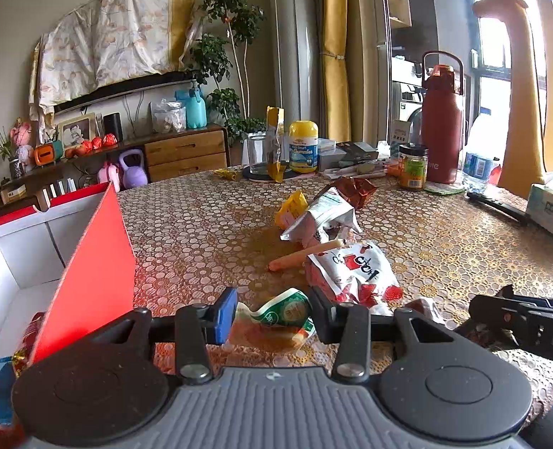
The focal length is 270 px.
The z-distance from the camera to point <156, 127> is 1496 mm.
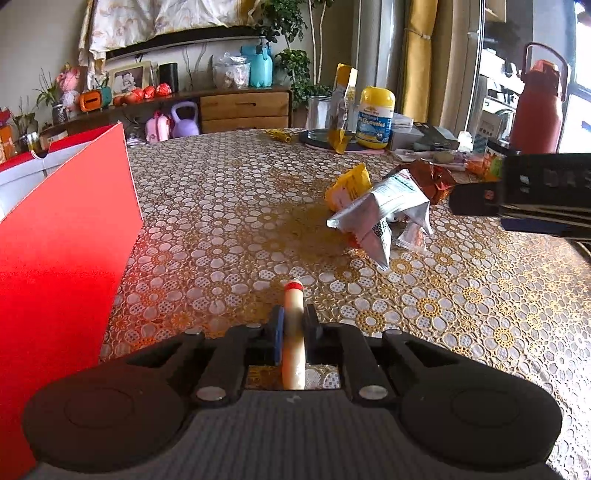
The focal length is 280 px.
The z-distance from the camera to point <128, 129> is 1452 mm.
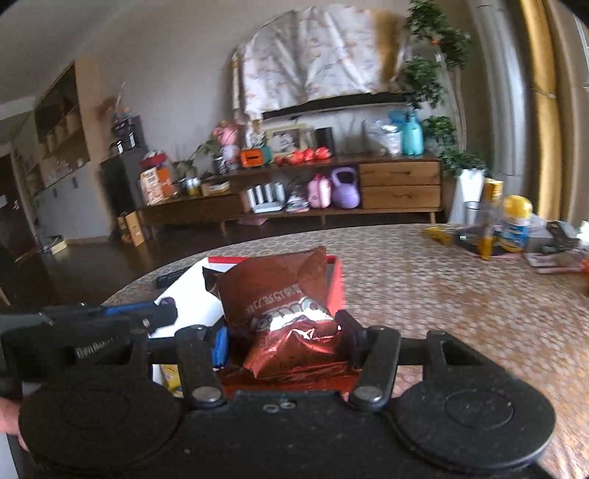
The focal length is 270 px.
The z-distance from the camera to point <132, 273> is 1855 mm.
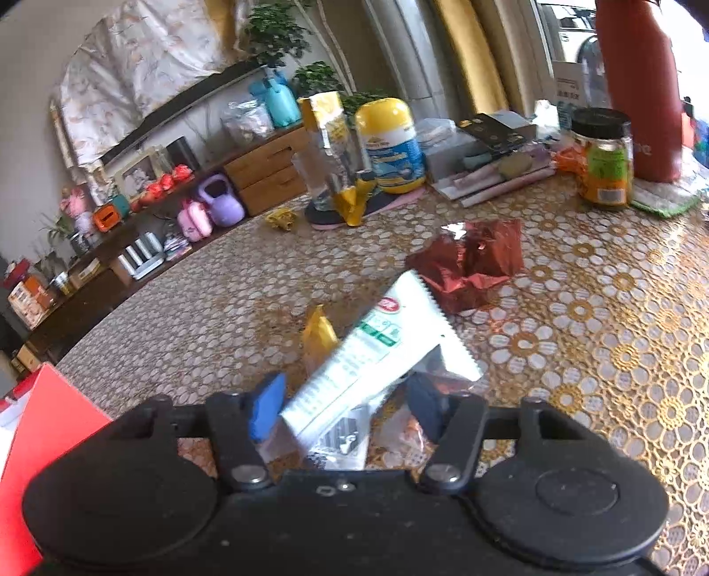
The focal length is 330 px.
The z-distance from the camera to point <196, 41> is 1088 mm.
